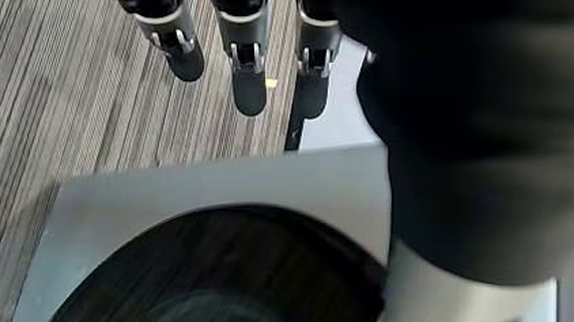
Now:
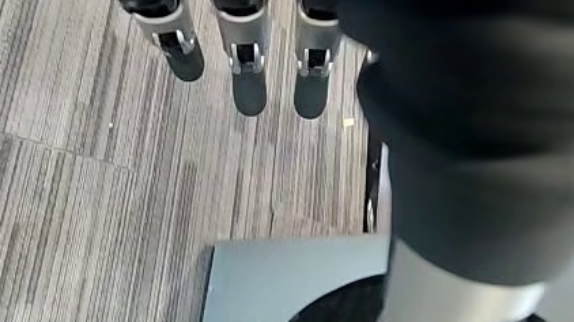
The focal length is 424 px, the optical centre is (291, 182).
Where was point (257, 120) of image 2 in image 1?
[149, 50]
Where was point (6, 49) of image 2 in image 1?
out of view
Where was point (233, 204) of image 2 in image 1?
[101, 140]
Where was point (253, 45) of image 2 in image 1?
on the gripper
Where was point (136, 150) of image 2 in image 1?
out of view
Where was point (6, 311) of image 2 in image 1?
out of view
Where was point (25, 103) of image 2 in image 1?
out of view
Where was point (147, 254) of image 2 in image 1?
out of view
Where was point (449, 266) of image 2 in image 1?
on the gripper
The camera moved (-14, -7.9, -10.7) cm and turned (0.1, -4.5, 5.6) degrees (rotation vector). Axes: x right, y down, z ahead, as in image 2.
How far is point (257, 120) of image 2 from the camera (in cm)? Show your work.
In image 1: (149, 50)
Lens distortion: small
With the camera's turn undone = (149, 50) rotated by (-0.1, 4.5, -5.6) degrees = (173, 66)
Shift in x = 173 − 257 = -84 px
Pixels from centre = 173 − 291 = -118 px
Depth = (focal length × move right − pixels from centre × move ahead) / shift = (424 × (-14) − (-118) × (-10.7)) / (-84) = (-5936 − 1262.6) / (-84) = -7198.6 / (-84) = 85.7 cm
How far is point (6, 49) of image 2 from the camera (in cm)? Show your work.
In image 1: out of view, so can't triangulate
Depth by eye ≈ 54.4 cm
